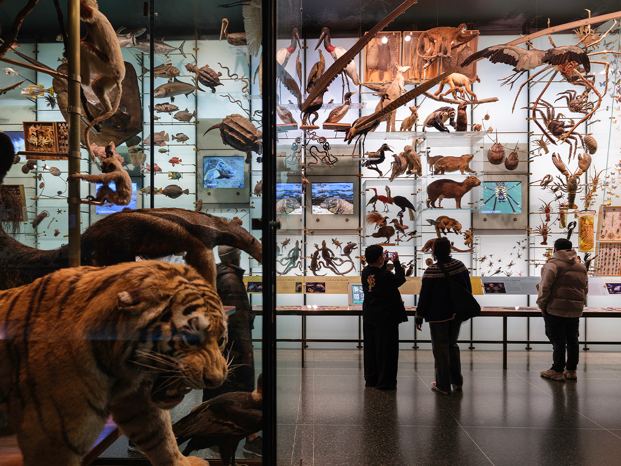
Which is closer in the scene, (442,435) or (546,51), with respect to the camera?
(442,435)

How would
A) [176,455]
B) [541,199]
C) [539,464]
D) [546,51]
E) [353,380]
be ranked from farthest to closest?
[541,199]
[353,380]
[546,51]
[539,464]
[176,455]

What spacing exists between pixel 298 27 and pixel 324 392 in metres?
3.61

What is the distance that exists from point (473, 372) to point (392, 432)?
2.32m

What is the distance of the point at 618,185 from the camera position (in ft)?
19.8

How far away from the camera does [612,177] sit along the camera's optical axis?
6059mm

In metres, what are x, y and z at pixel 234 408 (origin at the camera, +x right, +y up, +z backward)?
(-0.17, -0.38, -0.80)

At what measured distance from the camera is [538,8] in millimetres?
5645

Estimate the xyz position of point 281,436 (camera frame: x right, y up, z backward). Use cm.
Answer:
(-8, -57, -104)

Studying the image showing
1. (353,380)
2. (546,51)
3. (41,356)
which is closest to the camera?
(41,356)

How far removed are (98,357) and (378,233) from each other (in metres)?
5.35

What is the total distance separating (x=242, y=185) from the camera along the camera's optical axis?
2.82 ft

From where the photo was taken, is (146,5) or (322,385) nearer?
(146,5)

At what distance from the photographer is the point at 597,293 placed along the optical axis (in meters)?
5.78

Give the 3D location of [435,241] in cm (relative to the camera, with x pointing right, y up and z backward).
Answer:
(139, -10, -420)

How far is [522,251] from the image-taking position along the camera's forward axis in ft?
20.6

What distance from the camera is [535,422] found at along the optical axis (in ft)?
11.2

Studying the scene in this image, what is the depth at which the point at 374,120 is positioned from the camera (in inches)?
115

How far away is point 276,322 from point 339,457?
7.69 ft

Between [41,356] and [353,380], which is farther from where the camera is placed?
[353,380]

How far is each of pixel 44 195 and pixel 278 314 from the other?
24.2 inches

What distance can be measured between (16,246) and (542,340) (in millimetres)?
7445

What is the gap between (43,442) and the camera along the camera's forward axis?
605 millimetres
